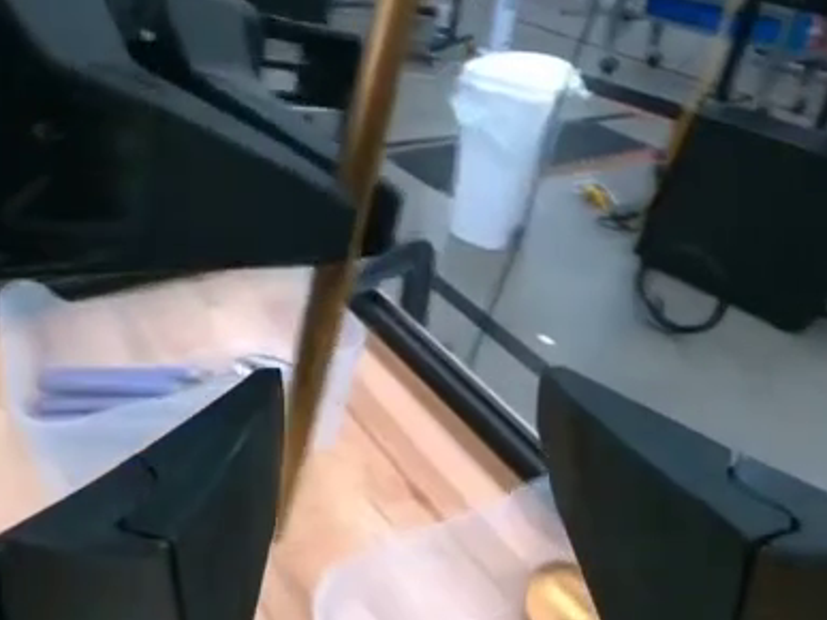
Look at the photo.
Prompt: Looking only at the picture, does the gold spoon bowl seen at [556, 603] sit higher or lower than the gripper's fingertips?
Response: lower

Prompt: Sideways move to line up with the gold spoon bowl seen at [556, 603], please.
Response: 4 inches to the right

